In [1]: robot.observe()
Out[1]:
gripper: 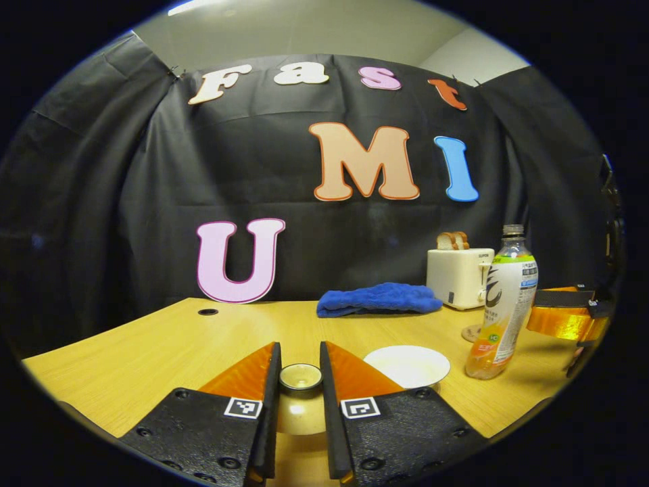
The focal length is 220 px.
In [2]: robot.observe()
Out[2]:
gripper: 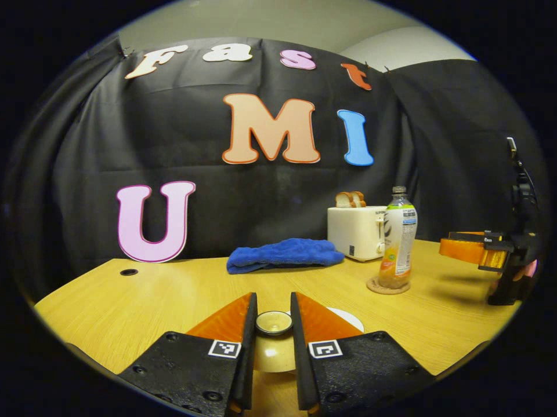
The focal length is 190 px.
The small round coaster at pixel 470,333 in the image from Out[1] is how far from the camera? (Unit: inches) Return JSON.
{"answer_in": 11.8}
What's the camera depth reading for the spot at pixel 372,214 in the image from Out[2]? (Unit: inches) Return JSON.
{"answer_in": 17.5}
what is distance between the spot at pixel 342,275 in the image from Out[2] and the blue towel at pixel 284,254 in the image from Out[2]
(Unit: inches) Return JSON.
{"answer_in": 6.2}
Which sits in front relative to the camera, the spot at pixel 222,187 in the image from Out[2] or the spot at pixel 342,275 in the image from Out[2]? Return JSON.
{"answer": "spot at pixel 342,275 in the image from Out[2]"}
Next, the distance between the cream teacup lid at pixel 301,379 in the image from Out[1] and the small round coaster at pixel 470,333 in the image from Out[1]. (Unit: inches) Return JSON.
{"answer_in": 14.2}
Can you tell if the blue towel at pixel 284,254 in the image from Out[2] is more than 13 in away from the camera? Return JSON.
{"answer": true}
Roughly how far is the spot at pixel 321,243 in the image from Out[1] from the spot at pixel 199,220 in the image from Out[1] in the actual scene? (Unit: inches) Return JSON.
{"answer_in": 16.1}
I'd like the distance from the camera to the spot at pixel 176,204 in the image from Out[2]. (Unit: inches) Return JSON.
{"answer_in": 21.5}
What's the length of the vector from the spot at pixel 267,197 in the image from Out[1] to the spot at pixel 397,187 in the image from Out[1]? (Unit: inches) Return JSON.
{"answer_in": 17.4}
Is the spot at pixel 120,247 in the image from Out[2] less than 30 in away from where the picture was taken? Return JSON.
{"answer": true}
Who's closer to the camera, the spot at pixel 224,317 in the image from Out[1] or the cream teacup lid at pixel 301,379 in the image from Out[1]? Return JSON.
{"answer": "cream teacup lid at pixel 301,379 in the image from Out[1]"}
